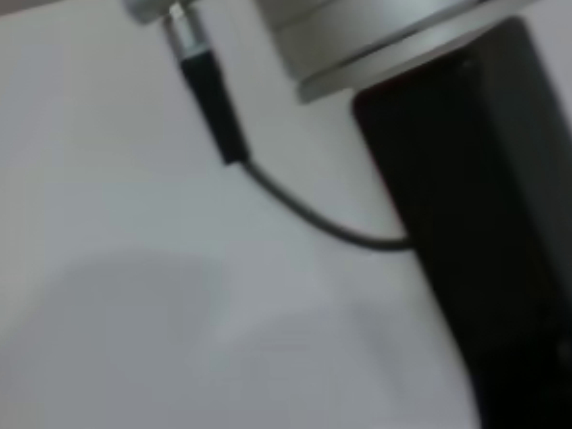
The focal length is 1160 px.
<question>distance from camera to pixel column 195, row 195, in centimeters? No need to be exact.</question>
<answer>Close to 53 cm.</answer>
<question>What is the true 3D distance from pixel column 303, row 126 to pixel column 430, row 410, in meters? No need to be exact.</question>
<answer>0.19 m or so.</answer>
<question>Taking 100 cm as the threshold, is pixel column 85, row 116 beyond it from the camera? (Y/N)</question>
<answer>N</answer>
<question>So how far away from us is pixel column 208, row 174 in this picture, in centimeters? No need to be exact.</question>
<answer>54 cm or so.</answer>
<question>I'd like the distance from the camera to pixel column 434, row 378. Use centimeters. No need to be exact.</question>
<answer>Depth: 43 cm.</answer>
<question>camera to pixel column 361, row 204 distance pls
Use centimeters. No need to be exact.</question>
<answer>Somewhere near 51 cm.</answer>
